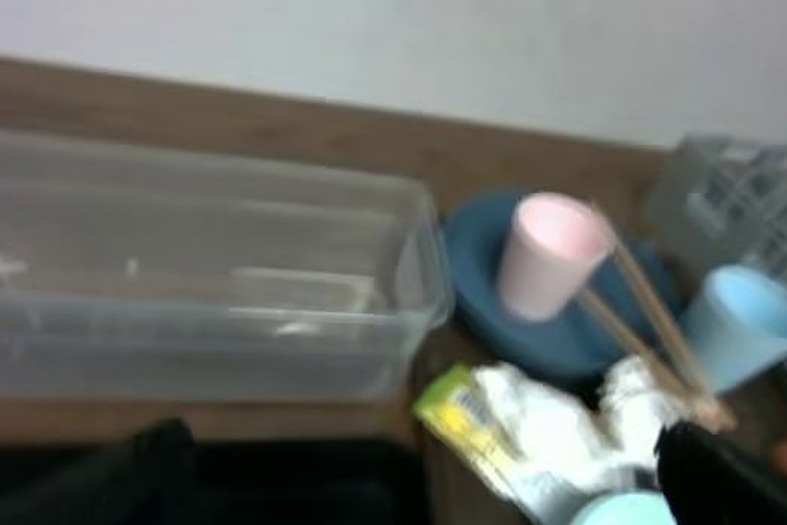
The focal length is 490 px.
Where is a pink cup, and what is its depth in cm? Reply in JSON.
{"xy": [540, 263], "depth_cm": 35.3}
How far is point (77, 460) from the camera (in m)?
0.26
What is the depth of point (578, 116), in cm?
68.0
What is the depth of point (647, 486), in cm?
30.9
